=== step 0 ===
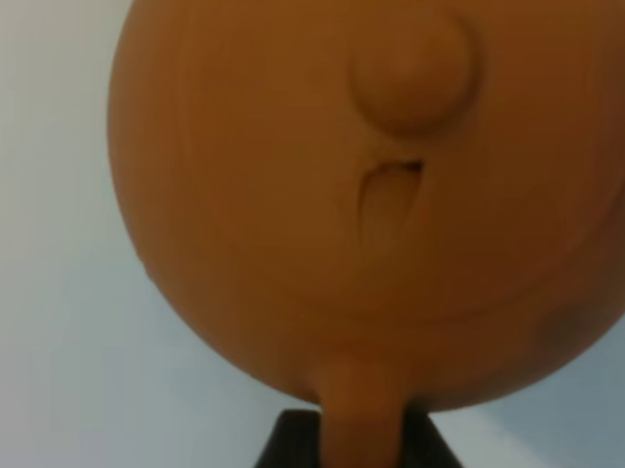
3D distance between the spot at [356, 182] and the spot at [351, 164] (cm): 0.2
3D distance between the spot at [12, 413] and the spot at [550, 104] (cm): 24.7
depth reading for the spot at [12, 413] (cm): 29.1
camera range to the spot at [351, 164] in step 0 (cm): 9.9
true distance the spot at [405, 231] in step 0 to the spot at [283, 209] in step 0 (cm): 1.5
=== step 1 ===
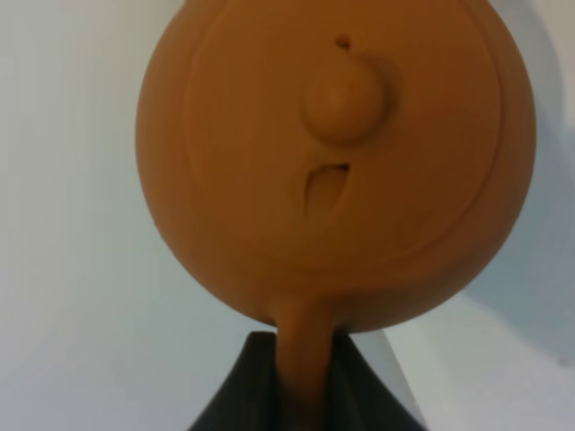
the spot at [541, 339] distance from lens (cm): 18.9
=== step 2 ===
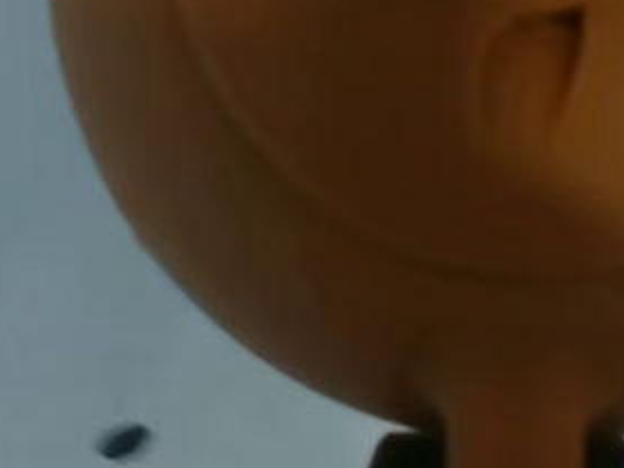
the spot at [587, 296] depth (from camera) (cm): 9.9
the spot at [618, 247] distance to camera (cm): 9.7
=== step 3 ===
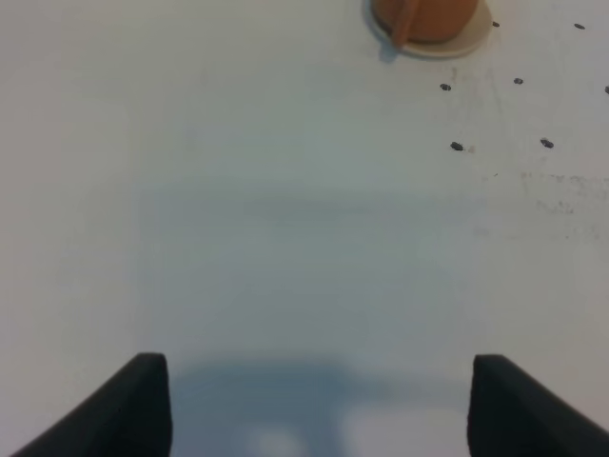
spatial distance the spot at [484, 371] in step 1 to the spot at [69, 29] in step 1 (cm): 25.2
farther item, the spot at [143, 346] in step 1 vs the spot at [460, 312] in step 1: spot at [143, 346] in step 1
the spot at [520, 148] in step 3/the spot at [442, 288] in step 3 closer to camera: spot at [442, 288] in step 3
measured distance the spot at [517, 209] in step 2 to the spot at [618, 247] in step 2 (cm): 0.8
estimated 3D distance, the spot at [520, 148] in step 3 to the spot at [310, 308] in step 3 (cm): 20.8
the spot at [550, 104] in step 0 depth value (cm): 10.1
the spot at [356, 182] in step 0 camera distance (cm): 9.9
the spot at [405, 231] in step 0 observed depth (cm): 9.9
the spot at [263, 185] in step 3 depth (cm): 40.0
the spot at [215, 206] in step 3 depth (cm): 38.8
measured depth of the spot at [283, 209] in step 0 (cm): 9.9
